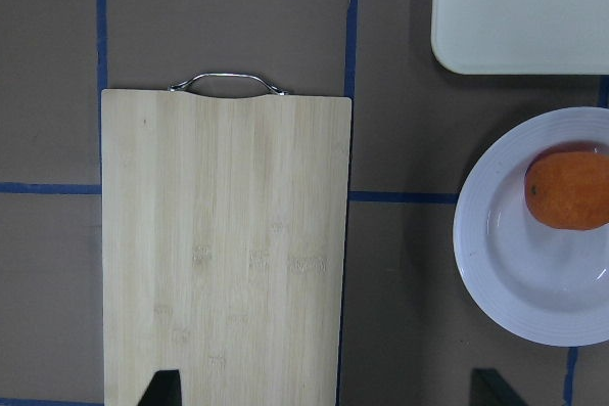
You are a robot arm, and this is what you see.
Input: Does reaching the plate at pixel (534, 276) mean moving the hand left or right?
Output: right
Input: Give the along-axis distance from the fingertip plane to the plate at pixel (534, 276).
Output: 30.0 centimeters
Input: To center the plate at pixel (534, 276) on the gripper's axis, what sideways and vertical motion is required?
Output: right 23.3 centimeters and down 3.9 centimeters
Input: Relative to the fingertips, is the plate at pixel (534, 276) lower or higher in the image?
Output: higher
